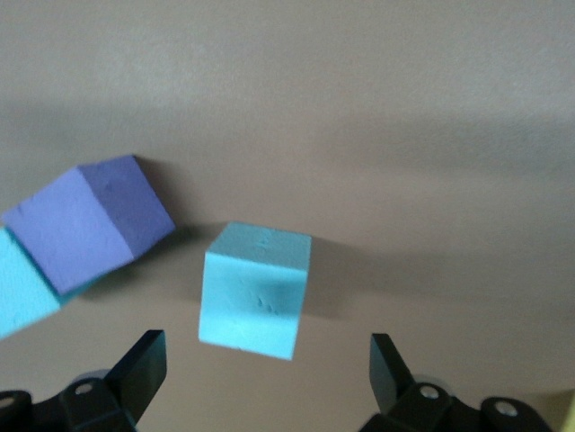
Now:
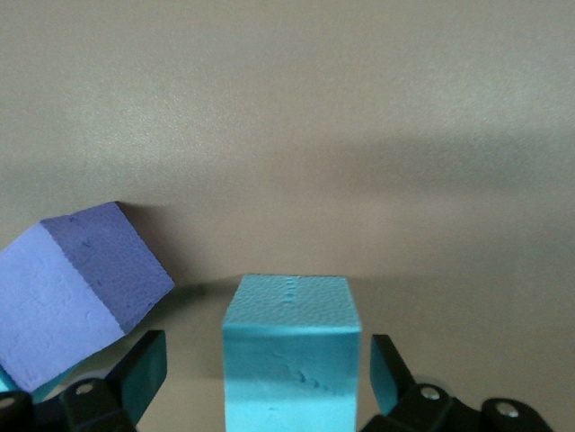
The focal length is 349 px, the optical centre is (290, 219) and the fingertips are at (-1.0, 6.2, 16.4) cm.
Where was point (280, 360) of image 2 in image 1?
[245, 287]
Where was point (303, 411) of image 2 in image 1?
[257, 328]
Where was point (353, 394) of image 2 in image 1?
[295, 320]
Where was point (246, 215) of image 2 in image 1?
[237, 176]
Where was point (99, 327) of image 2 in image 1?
[115, 251]
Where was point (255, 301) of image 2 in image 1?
[234, 242]
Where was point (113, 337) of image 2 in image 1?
[126, 259]
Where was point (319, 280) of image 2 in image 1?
[289, 235]
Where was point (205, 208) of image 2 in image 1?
[204, 167]
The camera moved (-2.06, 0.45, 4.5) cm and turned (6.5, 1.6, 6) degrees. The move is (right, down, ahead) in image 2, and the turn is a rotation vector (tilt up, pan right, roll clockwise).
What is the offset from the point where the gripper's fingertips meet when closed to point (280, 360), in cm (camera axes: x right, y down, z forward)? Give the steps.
In image 1: (245, 287)
Lens distortion: small
Corrected for the turn = (245, 287) rotated by (-6.5, -1.6, -6) degrees = (243, 335)
Parallax in x = 243 - 280 = -37 px
Pixels from centre = 243 - 290 = -47 px
Depth = (focal length × move right - pixels from centre × move ahead) / parallax = (349 × (-2.06) - (-47) × 4.5) / (-37) = (-718.94 - (-211.5)) / (-37) = -507.44 / (-37) = 13.7 cm
Right of the camera = (x - centre x) × depth / focal length = (280 - 290) × 13.7 / 349 = -0.4 cm
Down from the camera = (y - centre y) × depth / focal length = (360 - 219) × 13.7 / 349 = 5.5 cm
Offset = (right, down, depth) - fingertips = (-0.4, 5.5, 13.7) - (-1.0, 6.2, 16.4) = (0.6, -0.7, -2.7) cm
Between the fingers? maybe
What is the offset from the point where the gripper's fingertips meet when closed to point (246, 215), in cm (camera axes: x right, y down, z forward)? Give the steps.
In image 1: (237, 176)
Lens distortion: small
Corrected for the turn = (237, 176) rotated by (-6.5, -1.6, -6) degrees = (225, 222)
Parallax in x = 225 - 246 = -21 px
Pixels from centre = 225 - 290 = -65 px
Depth = (focal length × move right - pixels from centre × move ahead) / parallax = (349 × (-2.06) - (-65) × 4.5) / (-21) = (-718.94 - (-292.5)) / (-21) = -426.44 / (-21) = 20.3 cm
Right of the camera = (x - centre x) × depth / focal length = (246 - 290) × 20.3 / 349 = -2.6 cm
Down from the camera = (y - centre y) × depth / focal length = (215 - 219) × 20.3 / 349 = -0.2 cm
Offset = (right, down, depth) - fingertips = (-2.6, -0.2, 20.3) - (-1.0, 6.2, 16.4) = (-1.6, -6.4, 3.9) cm
Between the fingers? no
